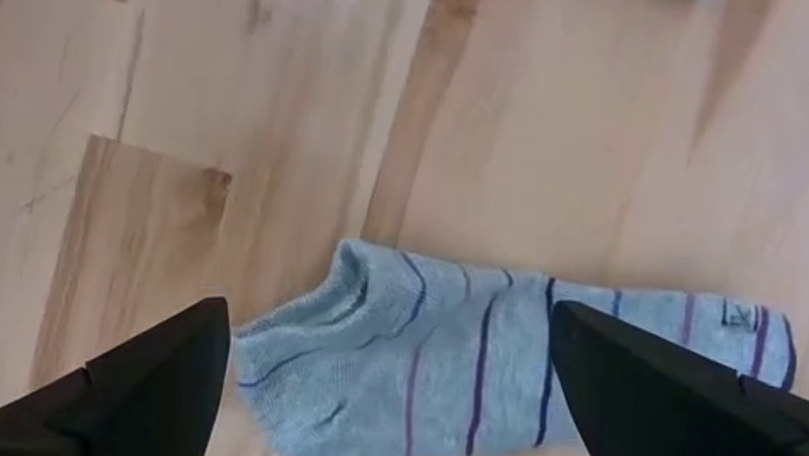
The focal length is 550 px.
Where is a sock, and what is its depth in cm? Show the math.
Location: (395, 366)
Endpoints: (236, 366), (781, 313)
Size in pixels = √((781 − 236)² + (366 − 313)²) = 548 px
Actual size ≈ 18.8 cm
Depth = focal length × actual size / size in pixels = 550 × 18.8 / 548 = 18.9 cm
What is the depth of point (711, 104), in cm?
21.5
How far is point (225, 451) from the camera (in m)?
0.197
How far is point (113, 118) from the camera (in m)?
0.182
